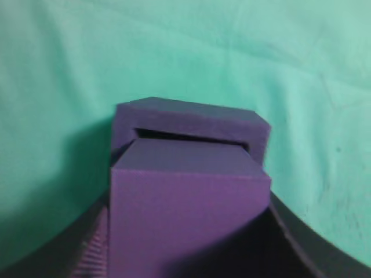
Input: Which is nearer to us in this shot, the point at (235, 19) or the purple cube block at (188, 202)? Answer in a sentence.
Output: Between the point at (235, 19) and the purple cube block at (188, 202), the one that comes first in depth is the purple cube block at (188, 202).
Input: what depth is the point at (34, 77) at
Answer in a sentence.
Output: The point at (34, 77) appears at a camera distance of 0.236 meters.
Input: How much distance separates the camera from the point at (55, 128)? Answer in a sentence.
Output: Along the camera's viewing axis, the point at (55, 128) is 0.238 meters out.
